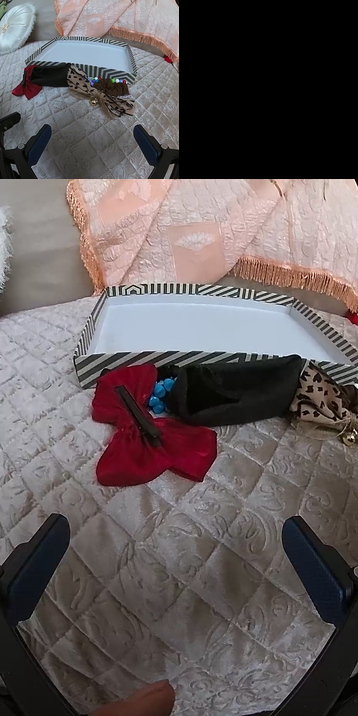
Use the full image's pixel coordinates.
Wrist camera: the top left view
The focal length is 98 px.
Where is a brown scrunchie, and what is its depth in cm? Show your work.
Pixel: (112, 86)
Edge pixels: (94, 82), (128, 92)
Apparent size = sqrt((128 - 94)**2 + (92 - 82)**2) = 35 px
Actual size ~ 7.1 cm
Distance = focal length * actual size / apparent size = 98 * 7.1 / 35 = 19.9 cm
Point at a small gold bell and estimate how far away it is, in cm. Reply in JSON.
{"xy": [93, 102], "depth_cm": 18.4}
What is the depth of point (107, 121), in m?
0.167
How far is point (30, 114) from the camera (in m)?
0.167
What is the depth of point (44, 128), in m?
0.092
